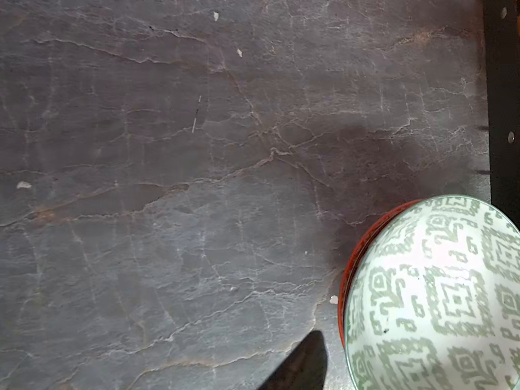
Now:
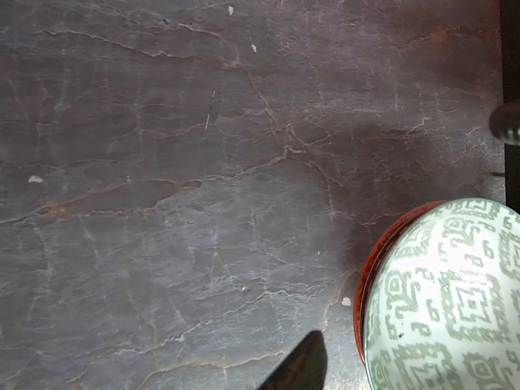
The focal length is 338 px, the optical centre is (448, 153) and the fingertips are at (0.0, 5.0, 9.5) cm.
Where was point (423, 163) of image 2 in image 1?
[409, 162]
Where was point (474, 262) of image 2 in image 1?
[459, 258]
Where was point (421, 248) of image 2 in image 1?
[405, 245]
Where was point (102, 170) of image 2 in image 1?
[90, 175]
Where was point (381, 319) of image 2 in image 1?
[365, 315]
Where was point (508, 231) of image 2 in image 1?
[490, 227]
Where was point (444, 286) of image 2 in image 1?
[429, 282]
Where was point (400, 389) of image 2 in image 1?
[383, 383]
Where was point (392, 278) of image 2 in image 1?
[376, 275]
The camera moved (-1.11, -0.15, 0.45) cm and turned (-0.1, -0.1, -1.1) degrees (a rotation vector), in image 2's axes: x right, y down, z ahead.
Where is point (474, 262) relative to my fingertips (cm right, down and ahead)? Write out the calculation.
Same point in image 1: (459, 258)
Lens distortion: small
Without the rotation = (459, 258) rotated by (0.1, 0.1, 1.1) degrees = (458, 258)
Parallax in x = 458 - 474 = -16 px
Pixels from centre = 458 - 448 = 10 px
Depth = (focal length · move right - pixels from centre · move ahead) / parallax = (338 · (-1.11) - 10 · 0.45) / (-16) = (-375.18 - 4.5) / (-16) = -379.68 / (-16) = 23.7 cm
Right of the camera ≈ 1.8 cm
Down from the camera ≈ 7.1 cm
From the fingertips = (right, down, depth) - fingertips = (1.8, 7.1, 23.7) - (0.0, 5.0, 9.5) = (1.8, 2.1, 14.2) cm
Would the fingertips close on that exact spot? no
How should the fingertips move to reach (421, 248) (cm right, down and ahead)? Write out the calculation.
Same point in image 1: (405, 245)
Lens distortion: small
Without the rotation = (405, 245) rotated by (0.1, 0.1, 1.1) degrees = (404, 244)
Parallax in x = 404 - 421 = -17 px
Pixels from centre = 404 - 448 = -44 px
Depth = (focal length · move right - pixels from centre · move ahead) / parallax = (338 · (-1.11) - (-44) · 0.45) / (-17) = (-375.18 - (-19.8)) / (-17) = -355.38 / (-17) = 20.9 cm
Right of the camera ≈ -1.7 cm
Down from the camera ≈ 5.5 cm
From the fingertips = (right, down, depth) - fingertips = (-1.7, 5.5, 20.9) - (0.0, 5.0, 9.5) = (-1.7, 0.5, 11.4) cm
Would the fingertips close on that exact spot? no
